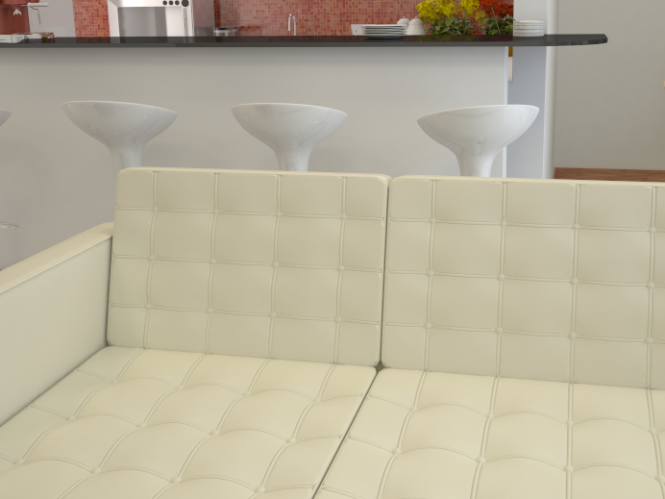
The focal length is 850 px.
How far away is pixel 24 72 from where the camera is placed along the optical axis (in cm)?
402

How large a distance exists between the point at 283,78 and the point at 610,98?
3.48 metres

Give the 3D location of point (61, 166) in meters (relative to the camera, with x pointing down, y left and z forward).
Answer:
(-0.40, 1.29, 4.11)

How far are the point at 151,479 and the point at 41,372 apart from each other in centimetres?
54

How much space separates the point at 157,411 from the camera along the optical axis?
2.06 m

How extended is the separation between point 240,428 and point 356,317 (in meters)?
0.45

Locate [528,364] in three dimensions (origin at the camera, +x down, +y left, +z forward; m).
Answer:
(0.29, -0.49, 2.11)

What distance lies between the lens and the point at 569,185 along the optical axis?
2.09 metres

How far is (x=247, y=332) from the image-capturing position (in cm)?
232

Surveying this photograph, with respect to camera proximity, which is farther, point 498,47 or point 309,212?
point 498,47

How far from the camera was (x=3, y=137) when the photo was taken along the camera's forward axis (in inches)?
163

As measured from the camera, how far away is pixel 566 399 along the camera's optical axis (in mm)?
2016

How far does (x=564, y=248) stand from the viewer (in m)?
2.09

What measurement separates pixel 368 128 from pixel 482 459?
2071mm

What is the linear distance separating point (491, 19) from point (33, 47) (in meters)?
3.41

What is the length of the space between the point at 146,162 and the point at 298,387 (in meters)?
2.13

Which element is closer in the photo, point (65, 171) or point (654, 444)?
point (654, 444)

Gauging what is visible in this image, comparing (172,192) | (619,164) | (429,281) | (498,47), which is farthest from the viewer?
(619,164)

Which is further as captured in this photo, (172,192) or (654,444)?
(172,192)

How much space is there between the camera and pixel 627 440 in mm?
1820

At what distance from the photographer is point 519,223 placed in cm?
213

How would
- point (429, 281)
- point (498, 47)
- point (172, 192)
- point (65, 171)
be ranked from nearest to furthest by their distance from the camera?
point (429, 281) < point (172, 192) < point (498, 47) < point (65, 171)

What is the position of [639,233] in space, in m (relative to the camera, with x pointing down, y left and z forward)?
(-0.04, -0.75, 2.05)
